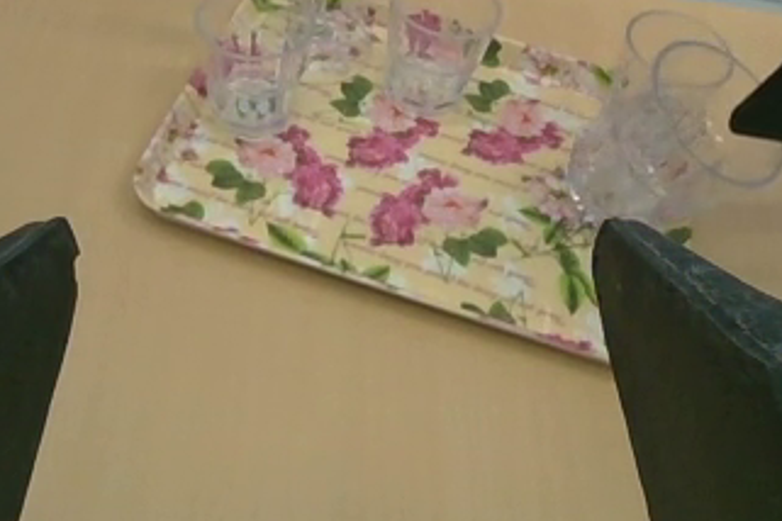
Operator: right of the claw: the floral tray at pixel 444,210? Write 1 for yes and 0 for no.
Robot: 1
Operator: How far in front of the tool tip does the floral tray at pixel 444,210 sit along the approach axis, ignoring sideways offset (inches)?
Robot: 8.5
